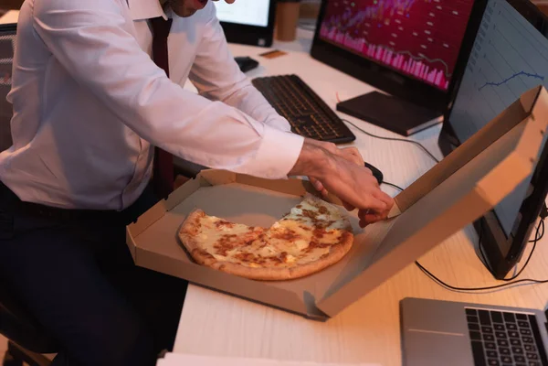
How far back from the lens is the pizza at (x=273, y=243)?
Options: 1.48 metres | 6.94 metres | 3.20 metres | 0.68 metres
1.48 metres
Can you tell me which is farther away, the dark tie at (x=159, y=154) or the black keyboard at (x=303, y=109)?
Options: the dark tie | the black keyboard
the black keyboard
Estimate the camera's range to the point at (x=165, y=172).
Options: 3.70 metres | 1.74 metres | 2.54 metres | 1.19 metres
1.74 metres
How far off is the point at (x=405, y=39) from whoever took this picture?
Options: 2.07 metres | 3.51 metres
2.07 metres
Please compare the point at (x=179, y=143) and the point at (x=495, y=28) and say which is nearer to the camera.
Options: the point at (x=179, y=143) | the point at (x=495, y=28)
the point at (x=179, y=143)
how far apart the black keyboard at (x=303, y=109) and the pizza at (x=273, y=243)
Options: 2.86 metres | 1.02 metres | 0.61 metres | 1.71 metres
0.61 metres
How far does the dark tie at (x=159, y=154) sit from the point at (x=495, y=28)?
Options: 1.57 metres | 0.76 metres
0.76 metres
